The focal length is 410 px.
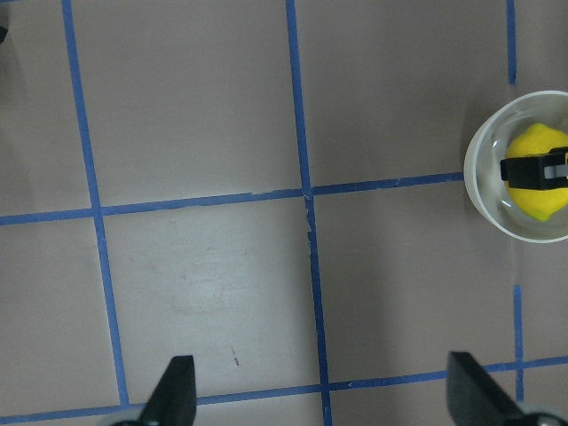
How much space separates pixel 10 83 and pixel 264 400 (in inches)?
18.25

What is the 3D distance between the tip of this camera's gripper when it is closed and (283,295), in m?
0.328

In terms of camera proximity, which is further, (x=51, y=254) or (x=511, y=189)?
(x=51, y=254)

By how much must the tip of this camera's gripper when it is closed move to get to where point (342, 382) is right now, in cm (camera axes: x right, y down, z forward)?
(5.5, 14.7, 34.1)

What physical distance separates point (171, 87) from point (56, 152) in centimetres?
14.8

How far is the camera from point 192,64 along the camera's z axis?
17.78 inches

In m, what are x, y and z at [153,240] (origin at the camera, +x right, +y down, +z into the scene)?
(-0.153, 0.029, 0.473)

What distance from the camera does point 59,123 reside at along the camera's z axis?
0.454 meters

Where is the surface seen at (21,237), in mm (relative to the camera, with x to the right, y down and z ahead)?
(-301, 26, 467)

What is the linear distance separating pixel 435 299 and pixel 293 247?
7.17 inches

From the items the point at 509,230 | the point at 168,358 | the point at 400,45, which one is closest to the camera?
the point at 509,230

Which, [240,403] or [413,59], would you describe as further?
[240,403]

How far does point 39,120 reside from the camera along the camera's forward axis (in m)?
0.453

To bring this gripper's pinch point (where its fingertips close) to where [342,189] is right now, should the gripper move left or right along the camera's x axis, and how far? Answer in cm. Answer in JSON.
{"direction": "right", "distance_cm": 5.2}

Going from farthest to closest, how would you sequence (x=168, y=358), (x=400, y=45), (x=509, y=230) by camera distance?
(x=168, y=358) → (x=400, y=45) → (x=509, y=230)

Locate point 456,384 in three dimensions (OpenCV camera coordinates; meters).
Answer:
(0.056, 0.056, 0.136)

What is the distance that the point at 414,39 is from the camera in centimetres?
45.6

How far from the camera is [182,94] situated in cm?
45.5

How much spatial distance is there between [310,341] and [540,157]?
1.021 ft

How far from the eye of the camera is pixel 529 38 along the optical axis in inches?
18.15

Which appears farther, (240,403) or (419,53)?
(240,403)

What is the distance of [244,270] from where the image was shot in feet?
1.577

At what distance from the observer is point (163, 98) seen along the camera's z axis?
17.91 inches

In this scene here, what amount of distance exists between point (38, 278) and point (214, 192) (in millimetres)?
226

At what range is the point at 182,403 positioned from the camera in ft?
0.424

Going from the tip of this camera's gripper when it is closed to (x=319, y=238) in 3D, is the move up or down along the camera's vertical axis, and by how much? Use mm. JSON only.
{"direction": "up", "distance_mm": 30}

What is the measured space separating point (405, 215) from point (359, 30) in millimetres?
213
